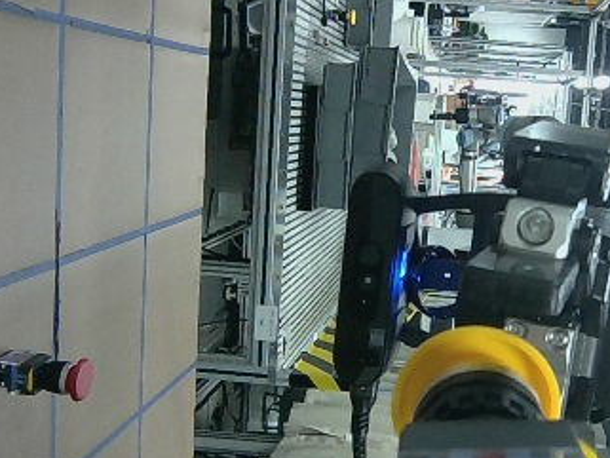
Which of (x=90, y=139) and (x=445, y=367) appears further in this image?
(x=90, y=139)

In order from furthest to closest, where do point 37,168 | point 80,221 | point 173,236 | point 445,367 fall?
1. point 173,236
2. point 80,221
3. point 37,168
4. point 445,367

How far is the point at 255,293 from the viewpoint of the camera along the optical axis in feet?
6.663

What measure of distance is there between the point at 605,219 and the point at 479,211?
0.142ft

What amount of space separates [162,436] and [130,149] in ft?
1.443

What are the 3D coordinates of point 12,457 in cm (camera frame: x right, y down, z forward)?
(-27.3, 21.5, 87.5)

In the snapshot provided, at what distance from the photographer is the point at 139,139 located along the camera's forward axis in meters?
1.114

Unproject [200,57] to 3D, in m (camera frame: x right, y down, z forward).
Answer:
(-0.150, -0.250, 1.317)

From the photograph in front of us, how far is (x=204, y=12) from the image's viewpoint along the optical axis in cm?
131.8

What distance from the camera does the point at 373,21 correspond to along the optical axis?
2629mm

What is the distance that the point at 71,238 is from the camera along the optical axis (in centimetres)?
95.7

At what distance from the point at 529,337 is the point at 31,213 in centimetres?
71.2

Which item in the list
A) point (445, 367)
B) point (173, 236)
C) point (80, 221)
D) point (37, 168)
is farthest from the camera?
point (173, 236)

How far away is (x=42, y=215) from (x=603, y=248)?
700 mm

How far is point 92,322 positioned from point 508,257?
0.843 m

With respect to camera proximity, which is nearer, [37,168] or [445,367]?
[445,367]

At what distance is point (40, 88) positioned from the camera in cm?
86.6

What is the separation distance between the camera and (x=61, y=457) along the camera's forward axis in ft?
3.226

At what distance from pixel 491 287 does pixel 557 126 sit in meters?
0.056

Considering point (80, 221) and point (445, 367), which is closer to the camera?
point (445, 367)

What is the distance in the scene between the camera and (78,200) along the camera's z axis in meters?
0.964

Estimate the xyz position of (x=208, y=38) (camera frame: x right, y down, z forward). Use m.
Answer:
(-0.141, -0.282, 1.338)

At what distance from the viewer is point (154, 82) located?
3.768 feet
